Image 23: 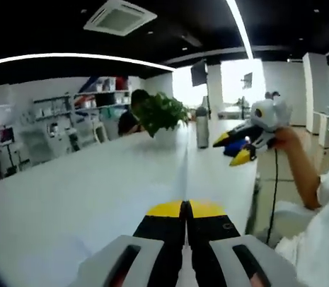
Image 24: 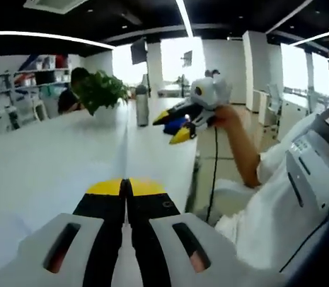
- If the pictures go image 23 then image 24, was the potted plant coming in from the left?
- no
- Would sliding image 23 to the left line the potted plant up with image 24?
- yes
